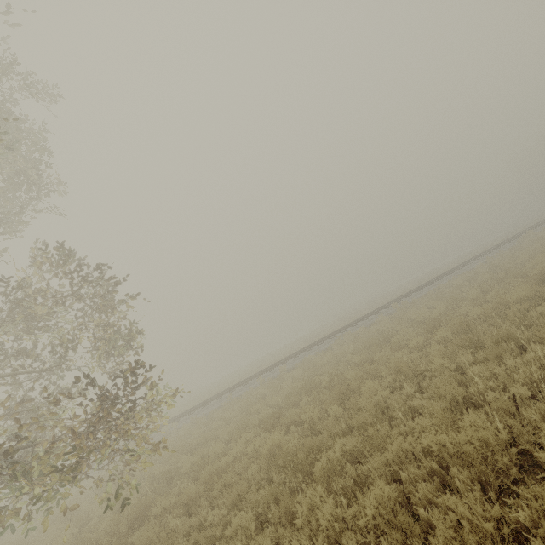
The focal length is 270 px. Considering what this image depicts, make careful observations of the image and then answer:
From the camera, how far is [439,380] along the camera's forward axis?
613cm

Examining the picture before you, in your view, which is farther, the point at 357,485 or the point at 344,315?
the point at 344,315

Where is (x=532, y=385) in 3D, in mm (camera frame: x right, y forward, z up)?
(4744, 4969, -2057)

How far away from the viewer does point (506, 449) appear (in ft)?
12.9

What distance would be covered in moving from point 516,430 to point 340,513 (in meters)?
2.80

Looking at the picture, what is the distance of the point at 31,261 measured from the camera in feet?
30.2

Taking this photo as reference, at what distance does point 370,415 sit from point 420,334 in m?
6.51

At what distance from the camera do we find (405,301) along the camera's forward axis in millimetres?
20891

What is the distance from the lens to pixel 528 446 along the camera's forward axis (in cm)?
351

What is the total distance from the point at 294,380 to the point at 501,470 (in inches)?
441

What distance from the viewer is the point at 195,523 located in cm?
580

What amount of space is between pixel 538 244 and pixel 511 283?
8.66m

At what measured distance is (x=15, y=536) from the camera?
11.0 m

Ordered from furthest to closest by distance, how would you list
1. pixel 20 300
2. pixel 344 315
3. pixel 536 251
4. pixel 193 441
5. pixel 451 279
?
pixel 344 315 → pixel 451 279 → pixel 536 251 → pixel 193 441 → pixel 20 300

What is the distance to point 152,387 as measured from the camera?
795cm

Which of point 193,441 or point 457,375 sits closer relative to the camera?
point 457,375

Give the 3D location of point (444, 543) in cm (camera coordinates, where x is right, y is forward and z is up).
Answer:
(179, 284, -283)

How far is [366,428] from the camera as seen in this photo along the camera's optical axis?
5918 mm

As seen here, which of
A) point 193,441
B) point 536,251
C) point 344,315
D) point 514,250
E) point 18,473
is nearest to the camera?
point 18,473

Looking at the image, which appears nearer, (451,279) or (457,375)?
(457,375)

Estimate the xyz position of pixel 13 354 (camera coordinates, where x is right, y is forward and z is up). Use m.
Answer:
(-8.74, 9.19, -2.77)
